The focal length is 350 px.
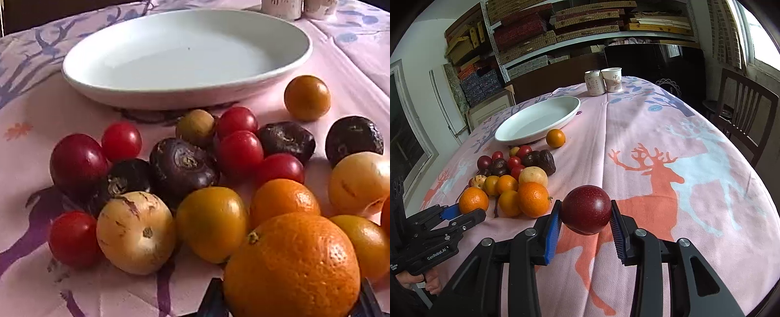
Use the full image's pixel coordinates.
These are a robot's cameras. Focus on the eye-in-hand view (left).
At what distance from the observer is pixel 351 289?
90 millimetres

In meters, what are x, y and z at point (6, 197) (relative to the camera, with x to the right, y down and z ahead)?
(-0.145, 0.023, 0.234)

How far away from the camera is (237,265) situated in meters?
0.102

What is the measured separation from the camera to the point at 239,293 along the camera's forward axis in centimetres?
9.7

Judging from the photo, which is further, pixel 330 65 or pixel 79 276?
pixel 330 65

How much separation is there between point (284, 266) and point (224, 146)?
0.407 ft

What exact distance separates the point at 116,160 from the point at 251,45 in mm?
241

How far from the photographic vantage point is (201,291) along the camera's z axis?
16.1cm

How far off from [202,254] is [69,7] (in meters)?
1.205

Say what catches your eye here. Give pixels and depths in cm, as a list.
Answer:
- white oval plate (96, 88): 26.6 cm
- large orange (292, 281): 9.0 cm

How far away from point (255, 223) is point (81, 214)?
92 mm

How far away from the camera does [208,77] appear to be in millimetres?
334

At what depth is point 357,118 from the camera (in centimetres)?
20.4

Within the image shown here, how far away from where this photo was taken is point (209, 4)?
0.588 meters

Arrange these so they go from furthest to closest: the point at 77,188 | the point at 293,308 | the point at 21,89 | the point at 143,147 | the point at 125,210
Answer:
the point at 21,89
the point at 143,147
the point at 77,188
the point at 125,210
the point at 293,308

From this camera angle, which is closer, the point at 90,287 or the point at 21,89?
the point at 90,287

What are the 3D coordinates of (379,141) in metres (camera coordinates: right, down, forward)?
(0.113, -0.013, 0.194)

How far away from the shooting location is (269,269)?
3.67 inches
